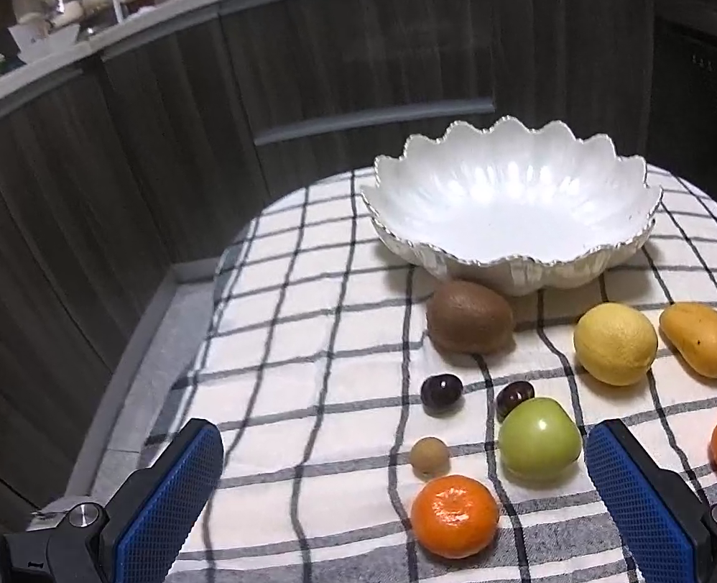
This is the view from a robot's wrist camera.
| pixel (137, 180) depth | 1.109m |
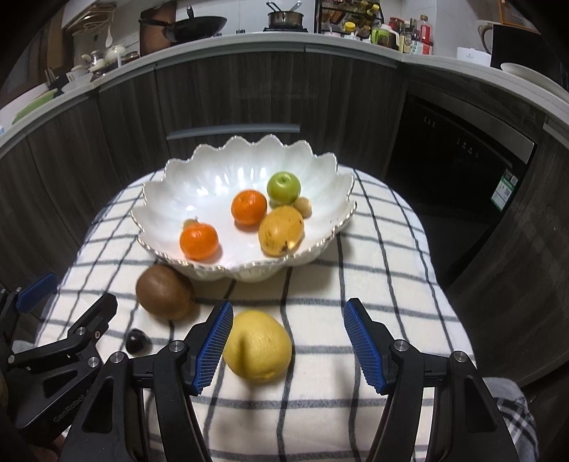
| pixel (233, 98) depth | 0.688m |
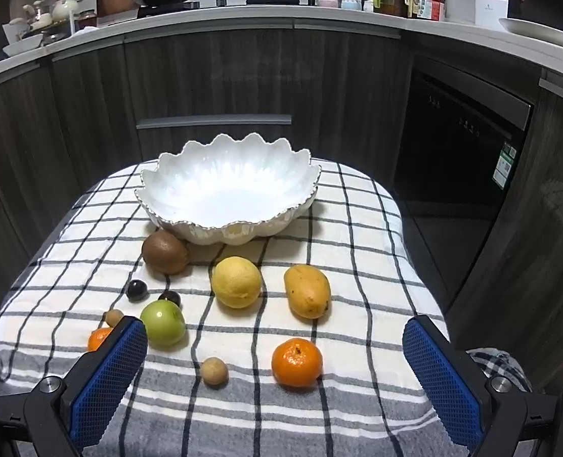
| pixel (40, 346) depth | 0.271m |
